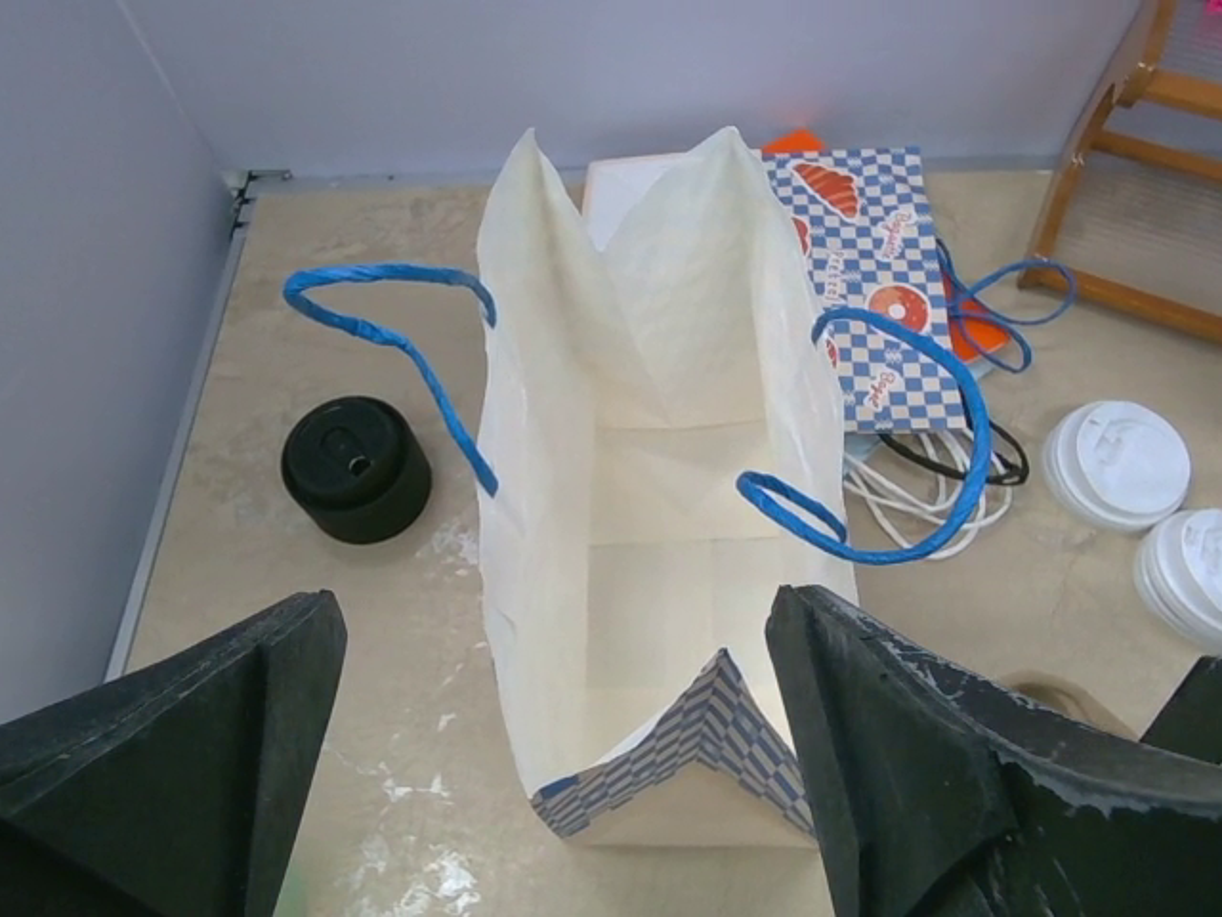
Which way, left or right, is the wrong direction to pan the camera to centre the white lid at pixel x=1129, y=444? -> left
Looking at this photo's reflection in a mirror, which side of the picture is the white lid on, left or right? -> left
